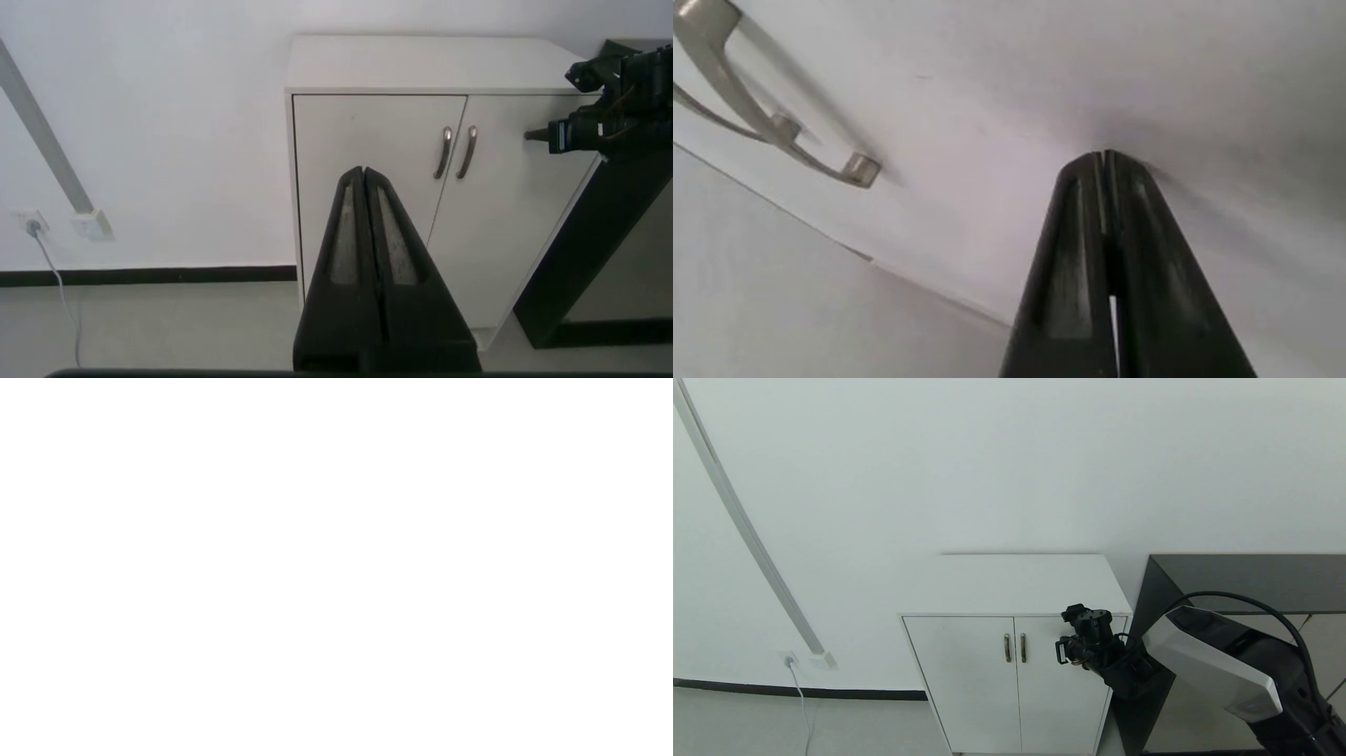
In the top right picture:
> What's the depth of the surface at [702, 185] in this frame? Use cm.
110 cm
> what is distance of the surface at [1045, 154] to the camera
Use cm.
21 cm
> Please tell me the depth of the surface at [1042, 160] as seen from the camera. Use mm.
215 mm
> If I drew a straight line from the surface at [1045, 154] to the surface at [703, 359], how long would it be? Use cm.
102 cm
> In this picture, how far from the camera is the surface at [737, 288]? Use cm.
103 cm
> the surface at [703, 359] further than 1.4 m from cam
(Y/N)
N
